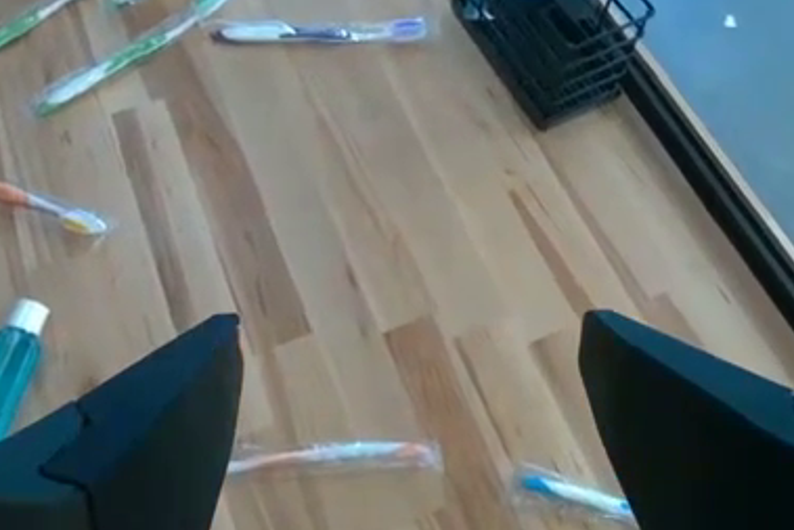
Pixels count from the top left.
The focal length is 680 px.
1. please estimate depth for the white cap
0.454 metres
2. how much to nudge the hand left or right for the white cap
0.234 metres to the left
